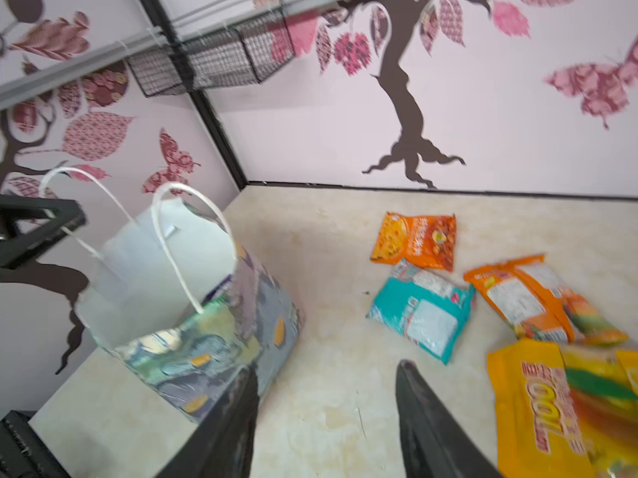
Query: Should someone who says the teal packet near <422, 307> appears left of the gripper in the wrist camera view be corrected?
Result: yes
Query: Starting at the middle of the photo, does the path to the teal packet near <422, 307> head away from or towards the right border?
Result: towards
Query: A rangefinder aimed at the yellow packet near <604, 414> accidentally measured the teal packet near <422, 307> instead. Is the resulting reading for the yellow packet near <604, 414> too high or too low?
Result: too high
